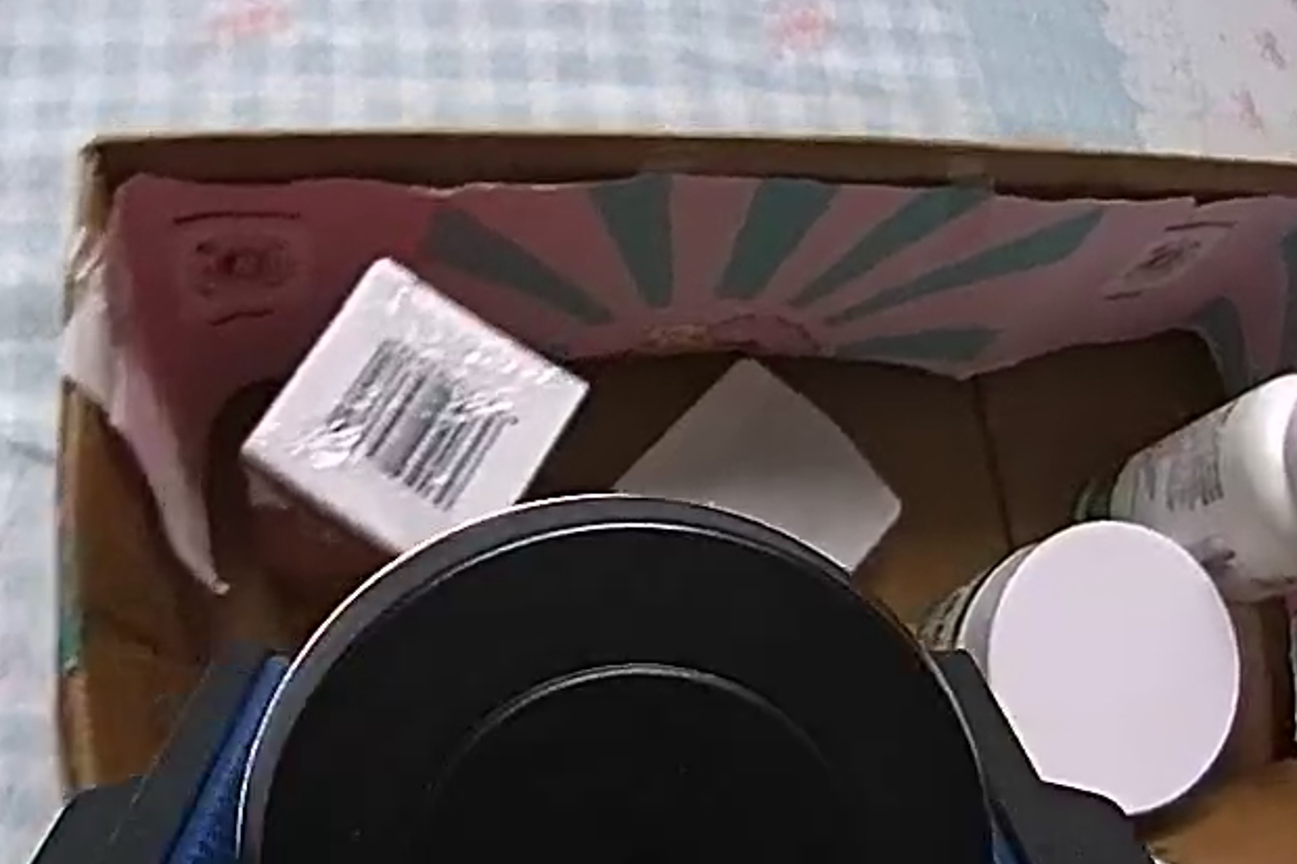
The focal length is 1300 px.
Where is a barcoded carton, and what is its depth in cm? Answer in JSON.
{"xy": [417, 402], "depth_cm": 20.6}
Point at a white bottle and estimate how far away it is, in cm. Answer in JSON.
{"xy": [1270, 461], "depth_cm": 27.2}
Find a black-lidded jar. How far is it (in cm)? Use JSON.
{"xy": [616, 862], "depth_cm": 8.1}
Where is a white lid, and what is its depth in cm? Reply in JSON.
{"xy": [1113, 670], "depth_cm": 27.0}
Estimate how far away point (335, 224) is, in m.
0.246
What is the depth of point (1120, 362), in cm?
36.1
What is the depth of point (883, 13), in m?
0.392
